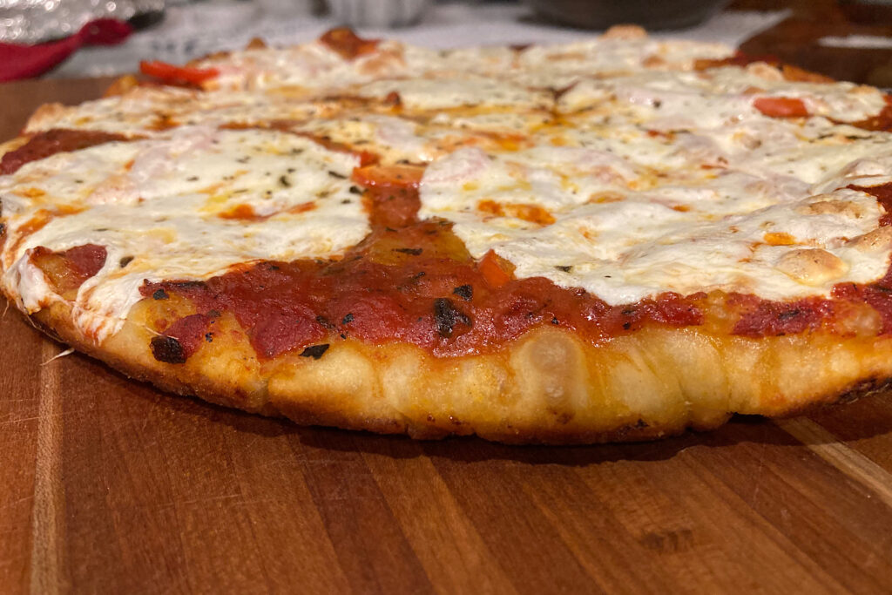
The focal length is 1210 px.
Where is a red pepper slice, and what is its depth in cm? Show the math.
Position in the image: (177, 72)
Endpoints: (139, 68), (218, 74)
Size in pixels = √((218 - 139)² + (74 - 68)²) = 79 px
Real size ≈ 3.5 cm
Distance = focal length · real size / size in pixels = 1210 · 3.5 / 79 = 53.6 cm
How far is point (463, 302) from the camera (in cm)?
36.8
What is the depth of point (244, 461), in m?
0.362
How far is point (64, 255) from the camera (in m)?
0.392
